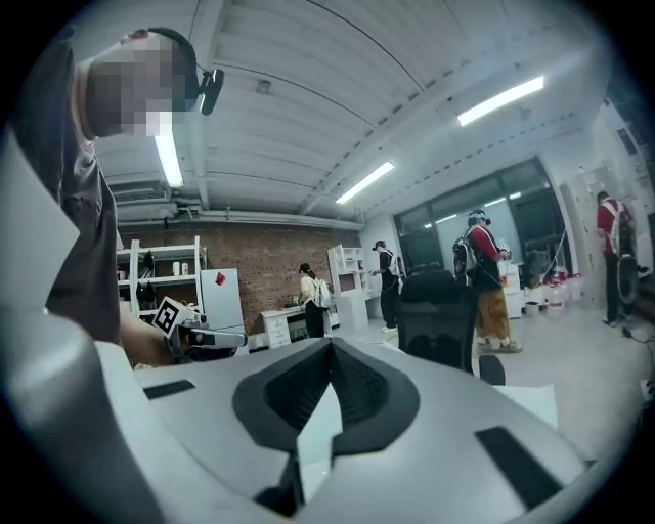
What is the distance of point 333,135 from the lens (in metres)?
1.663

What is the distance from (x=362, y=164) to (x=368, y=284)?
286.2cm

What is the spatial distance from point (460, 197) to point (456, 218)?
0.488 meters

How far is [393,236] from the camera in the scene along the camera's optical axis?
146.66 inches

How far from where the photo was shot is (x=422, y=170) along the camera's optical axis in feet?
8.263

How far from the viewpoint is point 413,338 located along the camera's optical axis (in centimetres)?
83.6

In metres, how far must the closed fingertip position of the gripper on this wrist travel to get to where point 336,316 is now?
3.715

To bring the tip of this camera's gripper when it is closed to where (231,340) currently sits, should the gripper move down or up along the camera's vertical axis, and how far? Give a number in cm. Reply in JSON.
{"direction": "down", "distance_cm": 8.9}

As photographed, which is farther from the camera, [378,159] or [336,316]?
[336,316]

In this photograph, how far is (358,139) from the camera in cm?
177.0

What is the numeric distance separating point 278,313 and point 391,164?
9.326ft

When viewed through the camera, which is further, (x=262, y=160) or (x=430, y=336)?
(x=262, y=160)

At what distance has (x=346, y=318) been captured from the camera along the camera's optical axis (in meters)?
3.343

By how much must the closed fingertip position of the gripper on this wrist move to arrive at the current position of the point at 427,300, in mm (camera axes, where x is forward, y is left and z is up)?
(714, -580, -176)

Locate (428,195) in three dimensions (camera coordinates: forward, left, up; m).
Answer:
(3.010, -2.201, 1.496)

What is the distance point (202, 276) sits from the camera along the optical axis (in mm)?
1800

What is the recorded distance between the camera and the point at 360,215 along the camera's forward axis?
4233 millimetres

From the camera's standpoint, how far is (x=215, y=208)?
2.655 m

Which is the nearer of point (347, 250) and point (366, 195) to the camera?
point (366, 195)

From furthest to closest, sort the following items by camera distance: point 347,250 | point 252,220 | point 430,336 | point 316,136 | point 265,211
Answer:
point 347,250 → point 265,211 → point 252,220 → point 316,136 → point 430,336

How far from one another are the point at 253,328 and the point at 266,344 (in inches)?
15.70

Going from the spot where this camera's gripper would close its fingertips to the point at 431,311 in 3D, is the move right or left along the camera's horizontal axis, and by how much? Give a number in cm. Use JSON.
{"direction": "right", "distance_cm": 59.6}

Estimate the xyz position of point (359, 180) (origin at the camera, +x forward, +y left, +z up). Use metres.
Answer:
(2.213, -0.445, 1.261)

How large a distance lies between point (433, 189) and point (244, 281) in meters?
4.261

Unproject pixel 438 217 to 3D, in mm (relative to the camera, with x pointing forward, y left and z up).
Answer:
(3090, -2488, 1032)

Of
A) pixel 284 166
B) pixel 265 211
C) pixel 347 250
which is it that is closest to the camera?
pixel 284 166

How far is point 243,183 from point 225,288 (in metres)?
1.712
